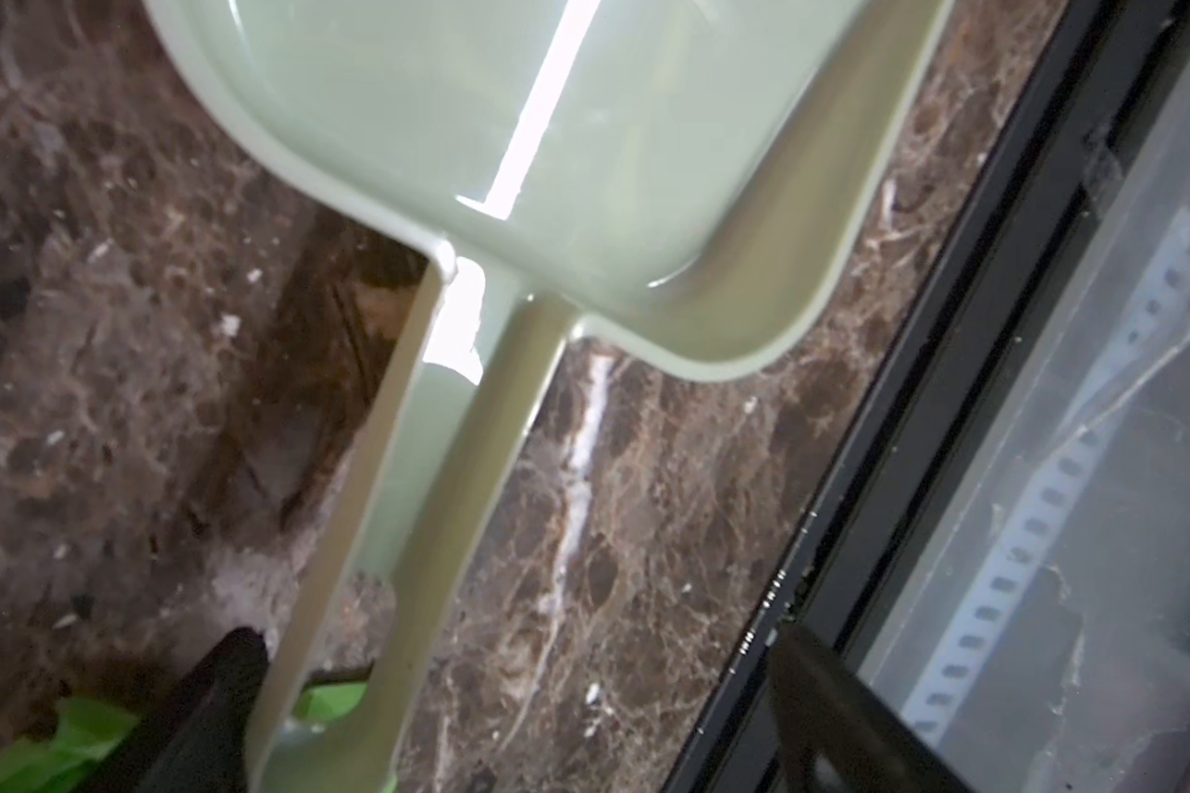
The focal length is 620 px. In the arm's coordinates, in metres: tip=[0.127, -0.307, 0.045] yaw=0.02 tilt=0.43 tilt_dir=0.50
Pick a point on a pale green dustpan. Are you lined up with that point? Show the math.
Pale green dustpan: at (560, 8)
Going straight down, the gripper lands at: (443, 531)
Gap right in the picture ≈ 0.022 m
Gap up in the picture ≈ 0.091 m
Picture right, in the arm's axes = (cos(yaw), sin(yaw)) = (cos(0.02), sin(0.02)) = (1.000, 0.020)
Picture up, in the arm's axes = (-sin(yaw), cos(yaw)) = (-0.020, 1.000)
Move = gap right × picture right + gap up × picture up = 0.022 × (1.000, 0.020) + 0.091 × (-0.020, 1.000) = (0.020, 0.091) m
Goal = tip + move = (0.127, -0.307) + (0.020, 0.091) = (0.147, -0.216) m
Distance to move = √(0.020² + 0.091²) = 0.093 m
Lined up (within 0.02 m)? 0.093 ≥ 0.02, so no
